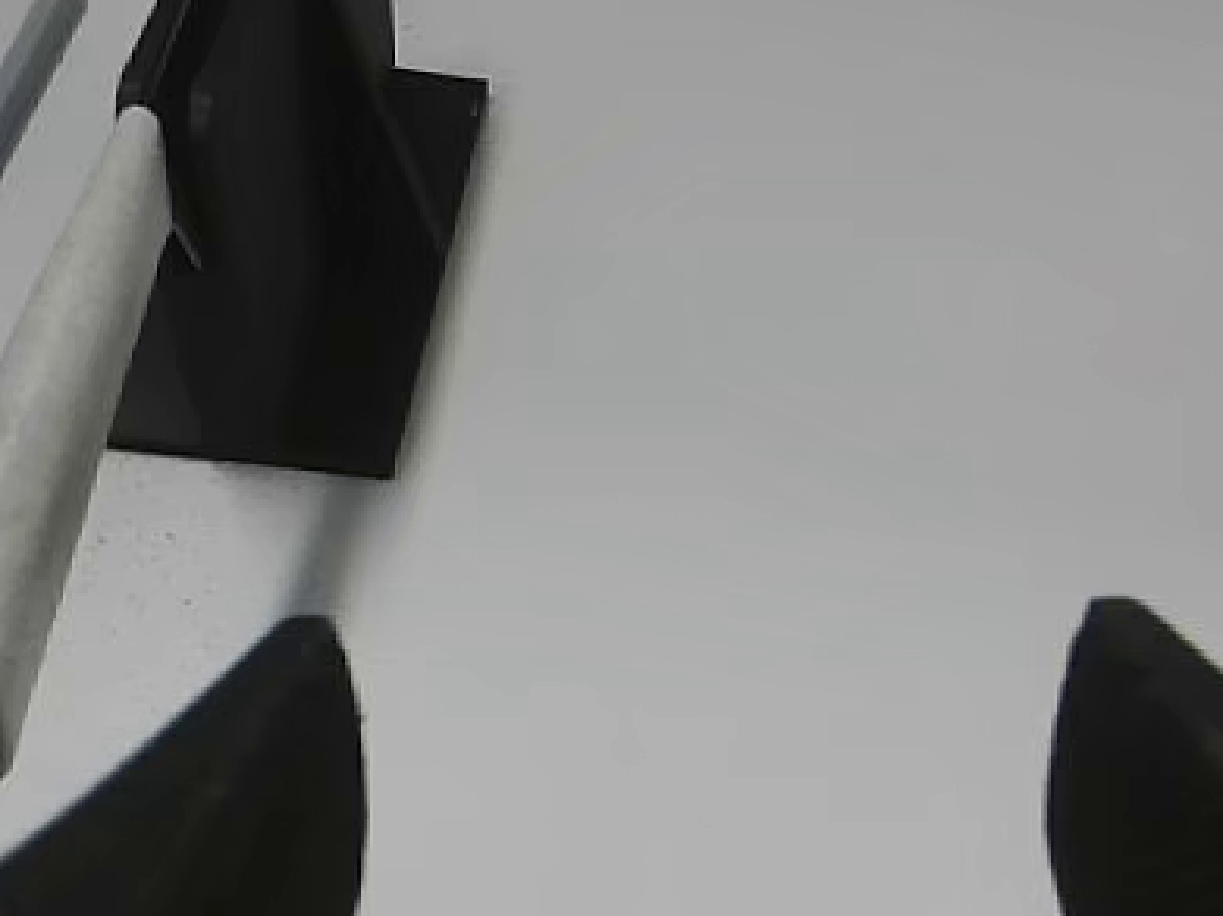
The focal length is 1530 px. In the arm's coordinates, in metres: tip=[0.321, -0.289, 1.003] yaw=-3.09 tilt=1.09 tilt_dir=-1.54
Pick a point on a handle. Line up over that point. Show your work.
Handle: at (32, 453)
Going straight down, the gripper lands: below the image
Error right in the image: about -0.113 m
Error up in the image: about 0.106 m
Image right, in the arm's axes = (cos(yaw), sin(yaw)) = (cos(-3.09), sin(-3.09)) = (-0.999, -0.052)
Image up, in the arm's axes = (-sin(yaw), cos(yaw)) = (0.052, -0.999)
Move = error right * image right + error up * image up = -0.113 * (-0.999, -0.052) + 0.106 * (0.052, -0.999) = (0.118, -0.100) m
New position = tip + move = (0.321, -0.289) + (0.118, -0.100) = (0.439, -0.389) m
Length of the move = sqrt(0.118^2 + (-0.100)^2) = 0.155 m
Lined up to begin with (within 0.02 m)? 0.155 >= 0.02, so no
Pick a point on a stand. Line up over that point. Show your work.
Stand: at (305, 186)
Going straight down, the gripper lands: below the image
Error right in the image: about -0.097 m
Error up in the image: about 0.239 m
Image right, in the arm's axes = (cos(yaw), sin(yaw)) = (cos(-3.09), sin(-3.09)) = (-0.999, -0.052)
Image up, in the arm's axes = (-sin(yaw), cos(yaw)) = (0.052, -0.999)
Move = error right * image right + error up * image up = -0.097 * (-0.999, -0.052) + 0.239 * (0.052, -0.999) = (0.109, -0.234) m
New position = tip + move = (0.321, -0.289) + (0.109, -0.234) = (0.430, -0.523) m
Length of the move = sqrt(0.109^2 + (-0.234)^2) = 0.258 m
Lined up to begin with (within 0.02 m)? 0.258 >= 0.02, so no
